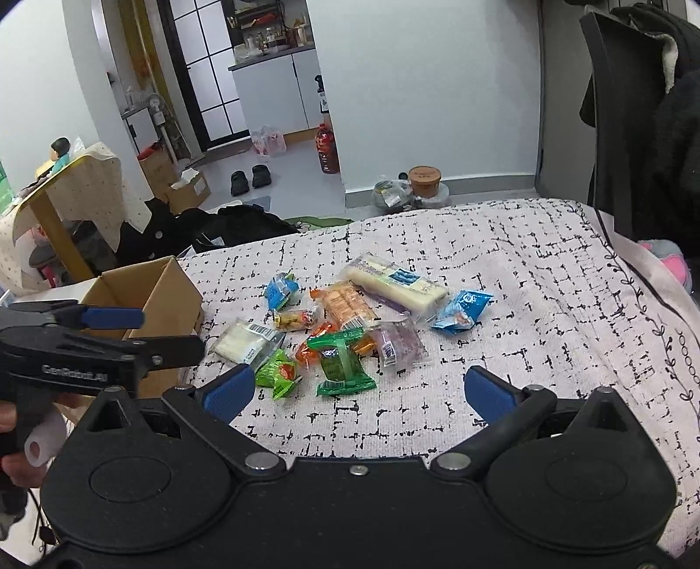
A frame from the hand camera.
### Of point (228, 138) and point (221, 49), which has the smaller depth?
Point (221, 49)

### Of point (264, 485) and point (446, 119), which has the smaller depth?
Point (264, 485)

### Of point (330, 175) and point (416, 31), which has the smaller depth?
Point (416, 31)

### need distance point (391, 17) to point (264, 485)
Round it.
About 139cm

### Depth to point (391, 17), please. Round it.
About 93cm

